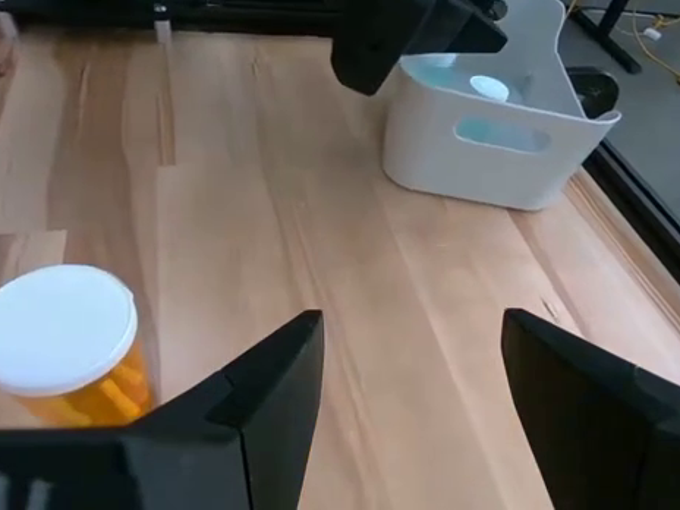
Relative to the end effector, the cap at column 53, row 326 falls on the left.
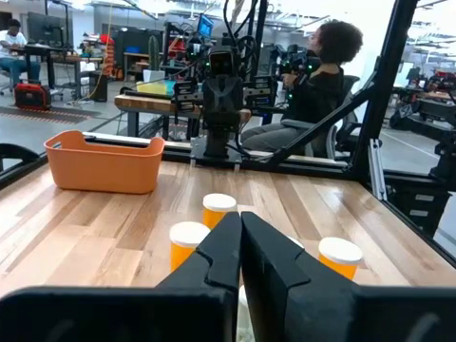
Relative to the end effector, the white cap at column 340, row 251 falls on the right.
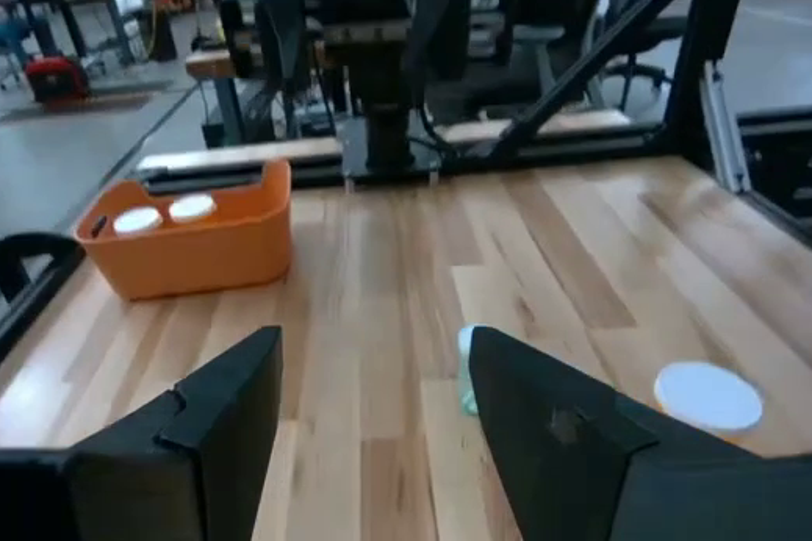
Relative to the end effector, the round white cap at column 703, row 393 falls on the right.
